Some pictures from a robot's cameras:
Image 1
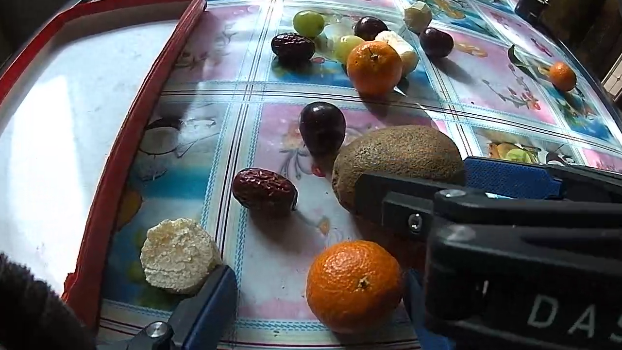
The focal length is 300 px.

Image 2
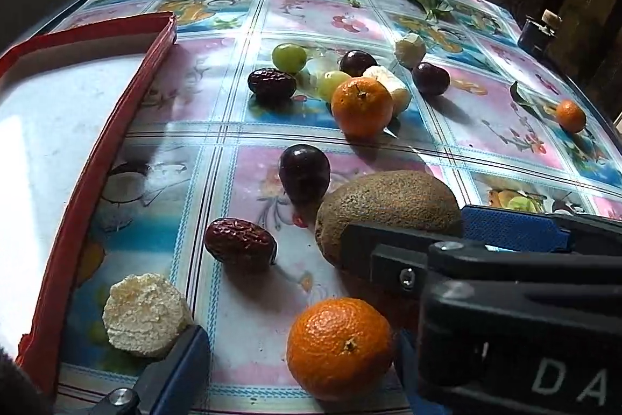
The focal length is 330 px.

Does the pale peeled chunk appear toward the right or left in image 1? Left.
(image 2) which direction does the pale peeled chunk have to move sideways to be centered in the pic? Right.
